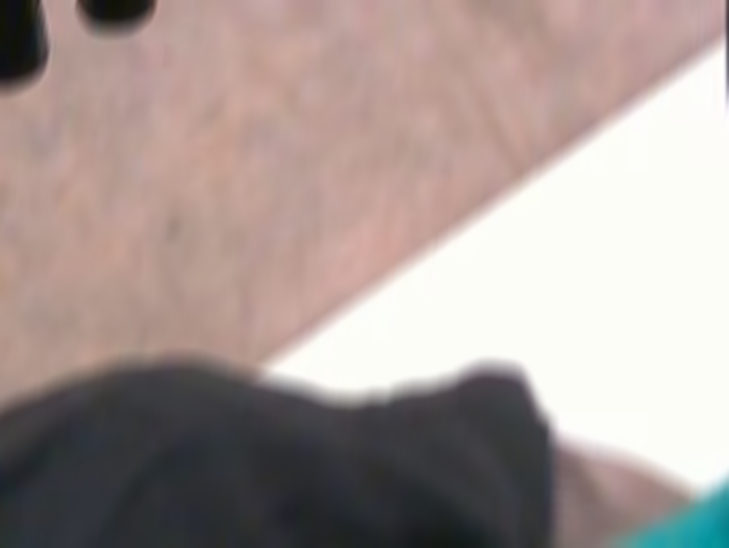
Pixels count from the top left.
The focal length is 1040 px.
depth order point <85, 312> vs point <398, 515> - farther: Point <85, 312>.
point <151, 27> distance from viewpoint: 0.584 m.
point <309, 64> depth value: 0.616 m.
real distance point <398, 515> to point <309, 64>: 0.394 m.
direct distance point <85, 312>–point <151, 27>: 0.164 m.
